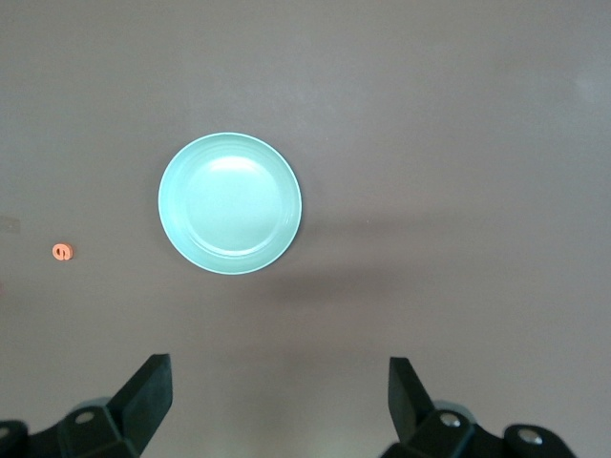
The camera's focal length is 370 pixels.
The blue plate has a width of 19.7 centimetres.
